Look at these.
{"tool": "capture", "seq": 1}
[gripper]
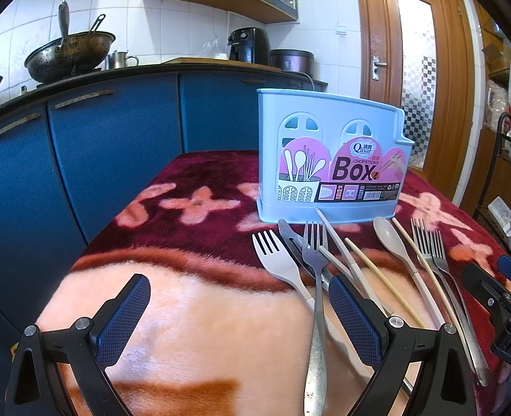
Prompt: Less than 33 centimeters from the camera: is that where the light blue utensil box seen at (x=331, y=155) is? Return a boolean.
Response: true

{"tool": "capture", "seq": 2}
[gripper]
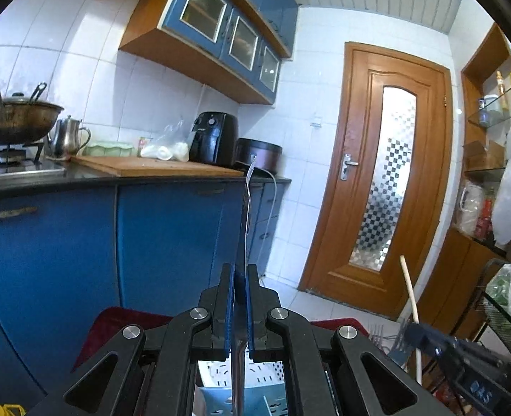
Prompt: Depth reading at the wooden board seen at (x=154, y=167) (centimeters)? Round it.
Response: ~52 centimeters

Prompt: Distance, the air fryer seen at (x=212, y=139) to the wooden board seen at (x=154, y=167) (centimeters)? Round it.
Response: ~56 centimeters

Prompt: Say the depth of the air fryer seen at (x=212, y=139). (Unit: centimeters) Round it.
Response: ~103 centimeters

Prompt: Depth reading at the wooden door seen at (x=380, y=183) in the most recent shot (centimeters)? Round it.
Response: ~129 centimeters

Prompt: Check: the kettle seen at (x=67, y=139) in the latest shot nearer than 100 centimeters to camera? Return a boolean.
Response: true

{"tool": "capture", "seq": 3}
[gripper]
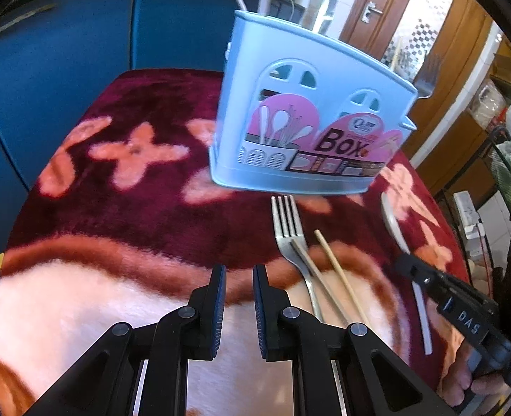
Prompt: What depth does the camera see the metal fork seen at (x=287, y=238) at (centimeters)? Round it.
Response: ~17 centimeters

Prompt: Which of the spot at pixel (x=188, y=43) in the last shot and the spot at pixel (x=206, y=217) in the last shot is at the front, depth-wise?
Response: the spot at pixel (x=206, y=217) in the last shot

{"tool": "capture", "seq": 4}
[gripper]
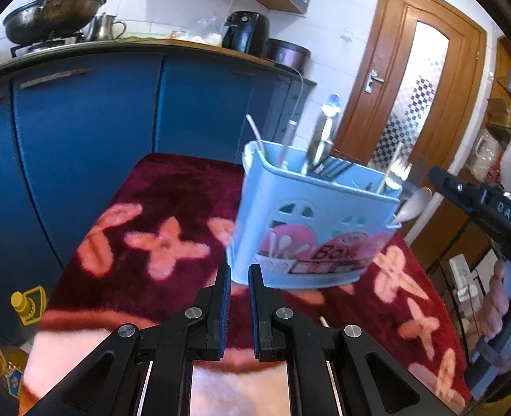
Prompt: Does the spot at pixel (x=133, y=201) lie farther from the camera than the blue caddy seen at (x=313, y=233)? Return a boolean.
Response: true

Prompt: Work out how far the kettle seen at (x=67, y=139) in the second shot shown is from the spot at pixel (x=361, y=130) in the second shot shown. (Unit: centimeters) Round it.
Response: ~160 centimeters

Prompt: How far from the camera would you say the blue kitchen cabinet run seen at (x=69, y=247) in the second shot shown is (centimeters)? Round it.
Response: ~34 centimeters

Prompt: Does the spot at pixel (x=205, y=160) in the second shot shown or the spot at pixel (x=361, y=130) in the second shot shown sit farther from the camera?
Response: the spot at pixel (x=361, y=130) in the second shot shown

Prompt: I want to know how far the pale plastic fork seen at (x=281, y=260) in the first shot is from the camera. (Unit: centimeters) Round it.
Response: ~18 centimeters

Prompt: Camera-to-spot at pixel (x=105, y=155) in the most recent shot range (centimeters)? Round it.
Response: ~45 centimeters

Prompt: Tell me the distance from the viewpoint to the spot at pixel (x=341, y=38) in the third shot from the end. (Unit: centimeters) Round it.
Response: ~123 centimeters

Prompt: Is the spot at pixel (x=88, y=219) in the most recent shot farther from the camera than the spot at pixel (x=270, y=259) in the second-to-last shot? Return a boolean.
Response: true

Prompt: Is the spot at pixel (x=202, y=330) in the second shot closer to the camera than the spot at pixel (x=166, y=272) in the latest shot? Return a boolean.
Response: true

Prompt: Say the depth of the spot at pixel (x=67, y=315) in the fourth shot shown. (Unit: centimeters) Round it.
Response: ~12 centimeters

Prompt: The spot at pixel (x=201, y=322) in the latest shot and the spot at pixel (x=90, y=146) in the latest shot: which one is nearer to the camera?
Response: the spot at pixel (x=201, y=322) in the latest shot

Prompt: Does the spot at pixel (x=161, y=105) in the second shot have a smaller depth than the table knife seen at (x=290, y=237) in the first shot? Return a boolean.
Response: false

